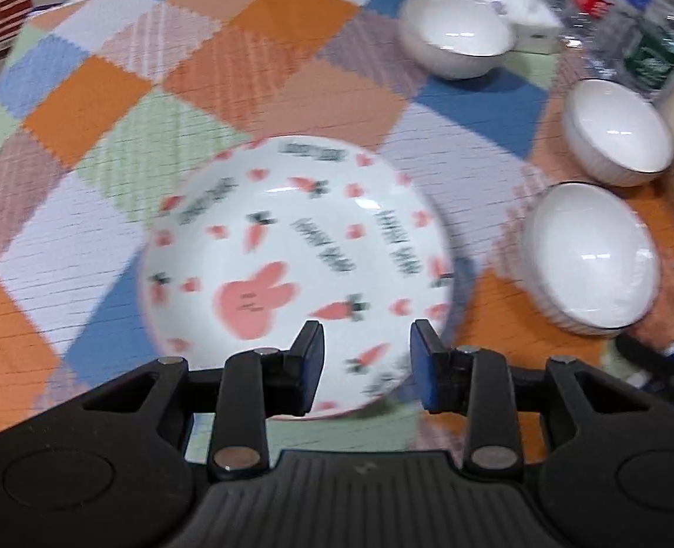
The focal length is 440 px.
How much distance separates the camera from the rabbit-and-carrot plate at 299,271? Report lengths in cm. 30.0 centimetres.
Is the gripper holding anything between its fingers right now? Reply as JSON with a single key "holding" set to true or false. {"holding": false}
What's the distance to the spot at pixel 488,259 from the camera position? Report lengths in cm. 33.7 centimetres.
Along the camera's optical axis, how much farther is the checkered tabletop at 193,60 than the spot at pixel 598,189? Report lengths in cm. 12.0 centimetres.
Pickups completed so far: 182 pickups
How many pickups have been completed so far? 182 pickups
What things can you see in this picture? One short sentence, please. A black gripper, a white patterned plate, several white bowls and some bottle-like items in the corner are on a colourful patchwork-patterned surface.
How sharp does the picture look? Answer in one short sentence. The picture is a bit soft and blurry, so the small lettering is hard to read.
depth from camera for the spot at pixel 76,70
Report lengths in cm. 40.8 centimetres.
